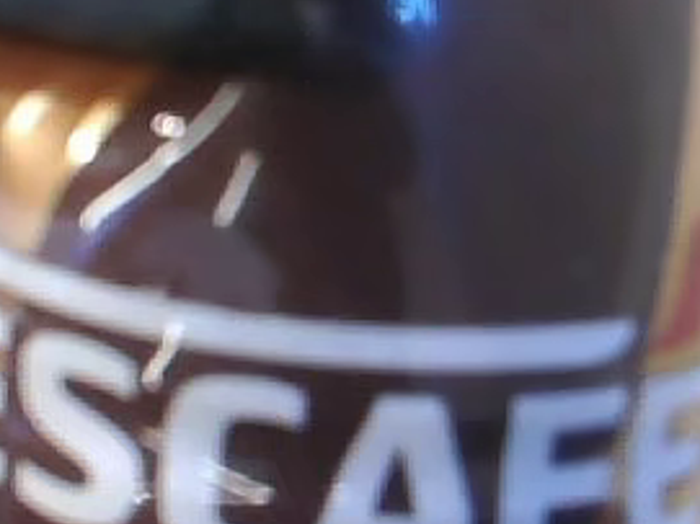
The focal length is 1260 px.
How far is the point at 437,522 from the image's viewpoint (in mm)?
67

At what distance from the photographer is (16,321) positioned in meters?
0.068

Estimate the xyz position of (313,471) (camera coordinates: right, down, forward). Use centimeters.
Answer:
(-0.2, 1.1, 6.6)

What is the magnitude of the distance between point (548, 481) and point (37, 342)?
2.8 centimetres

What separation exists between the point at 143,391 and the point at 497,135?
2.3cm

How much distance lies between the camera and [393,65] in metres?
0.062

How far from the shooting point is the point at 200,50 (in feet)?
0.205

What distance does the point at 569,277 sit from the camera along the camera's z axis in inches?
2.62

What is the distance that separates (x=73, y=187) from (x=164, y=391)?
0.038 feet

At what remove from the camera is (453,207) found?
0.209 ft

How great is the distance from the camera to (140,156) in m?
0.064

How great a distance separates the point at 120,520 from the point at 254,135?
0.022 m

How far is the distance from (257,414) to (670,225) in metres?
0.024

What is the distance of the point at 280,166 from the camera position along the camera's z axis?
0.063 meters

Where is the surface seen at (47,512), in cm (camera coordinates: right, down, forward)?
(-1.7, 1.4, 6.9)

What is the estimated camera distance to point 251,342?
0.064m

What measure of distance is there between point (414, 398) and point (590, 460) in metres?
0.011

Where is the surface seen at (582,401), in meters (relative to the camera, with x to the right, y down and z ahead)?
(0.012, 0.007, 0.069)
